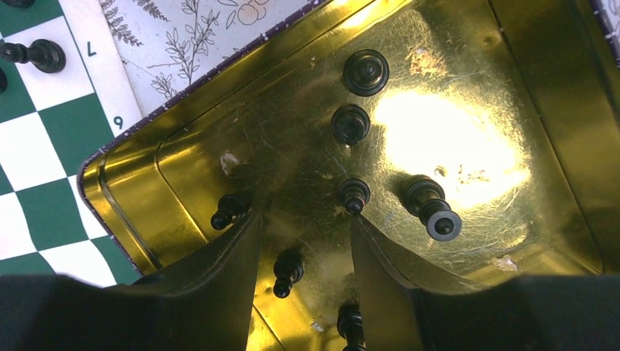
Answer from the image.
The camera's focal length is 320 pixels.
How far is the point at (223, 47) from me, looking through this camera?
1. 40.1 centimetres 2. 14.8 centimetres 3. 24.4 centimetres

2.

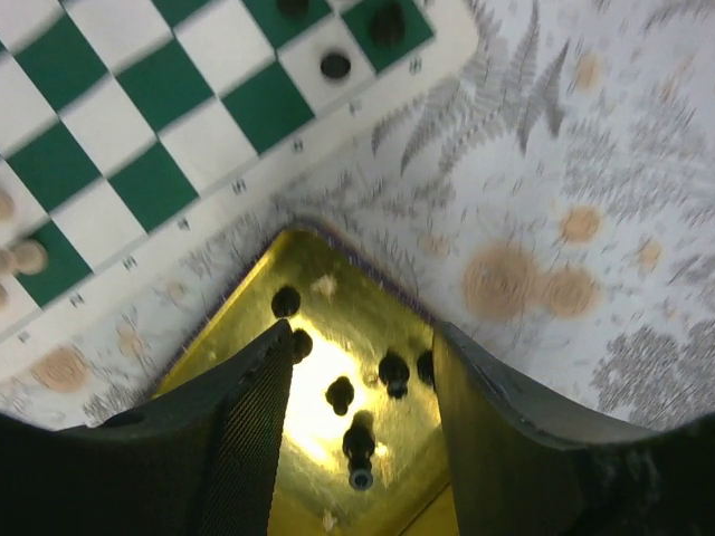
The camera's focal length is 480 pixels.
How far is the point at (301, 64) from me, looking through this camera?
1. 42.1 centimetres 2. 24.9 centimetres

2.

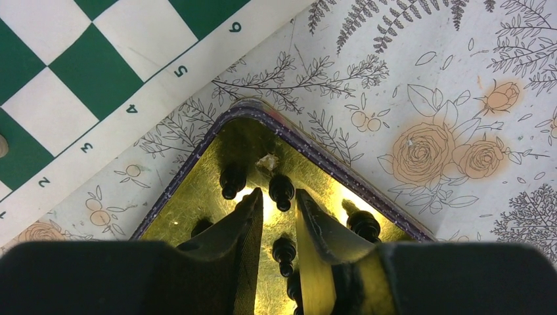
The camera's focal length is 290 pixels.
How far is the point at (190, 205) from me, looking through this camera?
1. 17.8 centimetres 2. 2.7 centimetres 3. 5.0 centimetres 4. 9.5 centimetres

1.

